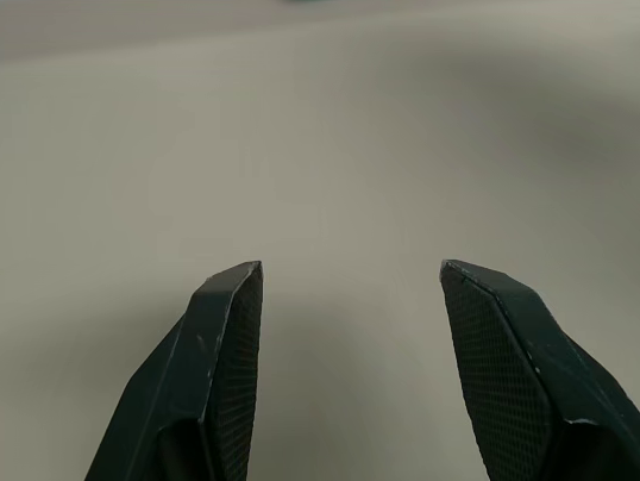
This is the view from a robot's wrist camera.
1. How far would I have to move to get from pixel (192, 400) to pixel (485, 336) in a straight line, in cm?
4.8 cm
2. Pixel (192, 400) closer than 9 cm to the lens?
yes
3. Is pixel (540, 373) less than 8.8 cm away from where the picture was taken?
yes
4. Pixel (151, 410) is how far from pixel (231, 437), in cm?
1.3 cm
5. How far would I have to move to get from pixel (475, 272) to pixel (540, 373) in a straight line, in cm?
2.9 cm
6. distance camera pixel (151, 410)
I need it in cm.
6.1 cm
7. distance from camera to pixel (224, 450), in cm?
6.4 cm
